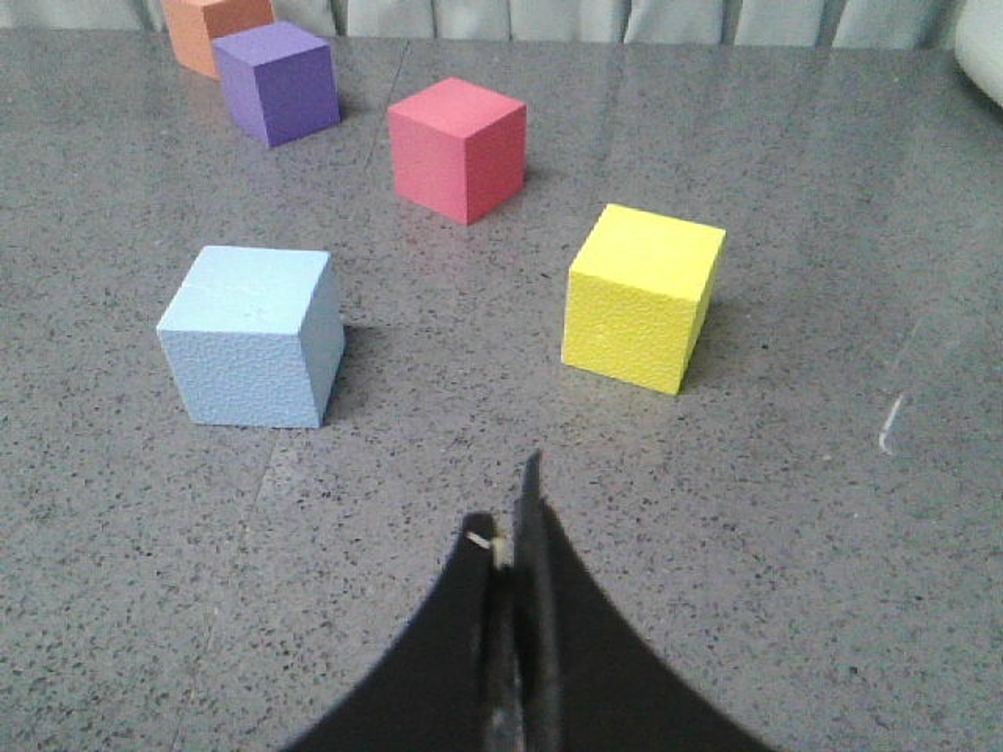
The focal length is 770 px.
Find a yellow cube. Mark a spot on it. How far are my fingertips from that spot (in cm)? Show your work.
Where the fingertips would meet: pixel (516, 569), depth ~ 11.7 cm
Yellow cube: pixel (643, 270), depth ~ 34.9 cm
Ahead = object depth - fingertip depth = 34.9 - 11.7 = 23.2 cm
Right of the fingertips ~ 6.3 cm
Down from the fingertips ~ -7.2 cm
Straight-line distance = sqrt(ahead**2 + right**2 + down**2) = sqrt(23.2**2 + 6.3**2 + (-7.2)**2) = 25.1 cm
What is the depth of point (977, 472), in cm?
34.1
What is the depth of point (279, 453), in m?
0.347
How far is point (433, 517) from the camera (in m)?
0.321
